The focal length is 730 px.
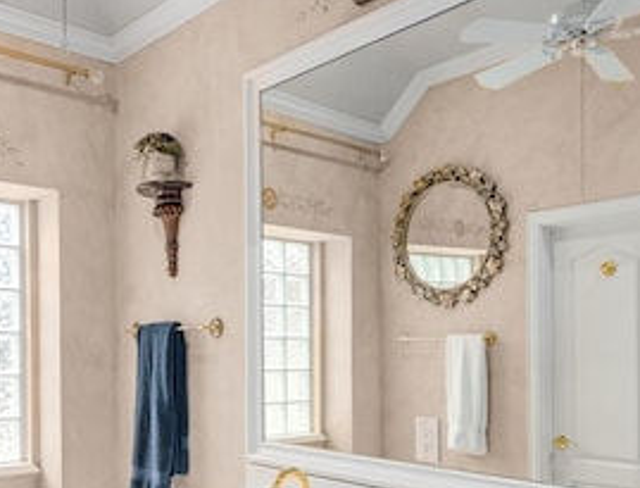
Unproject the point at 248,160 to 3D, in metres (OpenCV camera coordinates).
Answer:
(-0.26, -0.27, 2.63)

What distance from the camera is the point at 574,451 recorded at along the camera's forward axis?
5.35 ft

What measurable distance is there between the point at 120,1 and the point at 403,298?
1900 mm

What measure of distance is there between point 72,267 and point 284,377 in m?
1.27

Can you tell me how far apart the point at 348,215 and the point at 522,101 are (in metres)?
0.63

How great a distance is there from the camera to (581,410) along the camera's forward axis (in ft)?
5.37

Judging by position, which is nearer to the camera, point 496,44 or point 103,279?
point 496,44

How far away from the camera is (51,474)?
3066mm

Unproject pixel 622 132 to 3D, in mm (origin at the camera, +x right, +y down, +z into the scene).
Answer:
(636, -221, 1656)

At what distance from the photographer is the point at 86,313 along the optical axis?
3.18 meters

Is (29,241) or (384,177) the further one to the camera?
(29,241)

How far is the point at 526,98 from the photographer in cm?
184

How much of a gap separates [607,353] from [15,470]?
2.57 meters

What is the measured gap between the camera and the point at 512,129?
1.87m

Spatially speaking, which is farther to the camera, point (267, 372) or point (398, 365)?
point (267, 372)

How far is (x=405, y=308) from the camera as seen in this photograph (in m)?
2.08

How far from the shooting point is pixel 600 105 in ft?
5.56

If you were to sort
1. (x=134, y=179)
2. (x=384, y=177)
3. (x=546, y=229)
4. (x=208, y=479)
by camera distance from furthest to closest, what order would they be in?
(x=134, y=179)
(x=208, y=479)
(x=384, y=177)
(x=546, y=229)

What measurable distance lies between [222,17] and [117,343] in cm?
143

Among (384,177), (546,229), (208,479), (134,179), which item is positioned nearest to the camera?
(546,229)

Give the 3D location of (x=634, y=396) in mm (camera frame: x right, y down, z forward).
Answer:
(661, 329, 1556)

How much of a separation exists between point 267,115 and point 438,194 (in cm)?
81

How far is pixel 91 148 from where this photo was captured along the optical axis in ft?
10.8
